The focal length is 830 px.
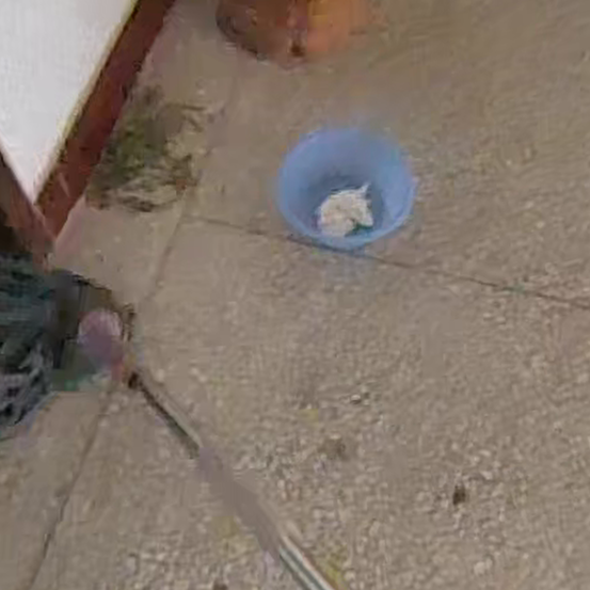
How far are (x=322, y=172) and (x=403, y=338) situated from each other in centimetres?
33.2

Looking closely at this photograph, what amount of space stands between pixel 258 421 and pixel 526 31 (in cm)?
98.3

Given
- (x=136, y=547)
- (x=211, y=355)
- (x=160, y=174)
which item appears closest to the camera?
(x=136, y=547)

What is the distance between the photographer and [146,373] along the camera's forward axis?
4.296ft

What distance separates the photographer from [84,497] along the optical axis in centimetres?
123.5

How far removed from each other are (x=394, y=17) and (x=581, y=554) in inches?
42.29

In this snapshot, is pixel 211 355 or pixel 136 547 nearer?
pixel 136 547

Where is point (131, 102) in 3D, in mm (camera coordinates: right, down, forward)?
(-314, -370, 1599)

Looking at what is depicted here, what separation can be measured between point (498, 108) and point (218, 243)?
0.609 metres

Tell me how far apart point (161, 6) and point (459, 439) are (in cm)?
105.6

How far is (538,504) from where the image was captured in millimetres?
1207

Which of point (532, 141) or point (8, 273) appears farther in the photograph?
point (532, 141)

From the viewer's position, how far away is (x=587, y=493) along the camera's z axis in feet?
3.977

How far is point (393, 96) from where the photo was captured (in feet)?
5.295

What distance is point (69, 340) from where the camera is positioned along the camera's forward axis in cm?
129.6

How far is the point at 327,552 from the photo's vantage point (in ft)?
3.886

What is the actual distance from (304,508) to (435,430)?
9.07 inches

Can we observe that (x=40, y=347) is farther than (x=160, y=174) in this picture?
No

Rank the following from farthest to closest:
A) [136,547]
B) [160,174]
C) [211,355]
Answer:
[160,174]
[211,355]
[136,547]

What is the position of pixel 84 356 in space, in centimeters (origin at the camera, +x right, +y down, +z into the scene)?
(-32.2, 9.4, 129.3)

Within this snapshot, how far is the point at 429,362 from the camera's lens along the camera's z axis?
132.5 centimetres

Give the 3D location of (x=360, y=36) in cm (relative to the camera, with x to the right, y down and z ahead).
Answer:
(13.1, -52.0, 164.8)

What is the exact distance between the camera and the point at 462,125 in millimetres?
1567
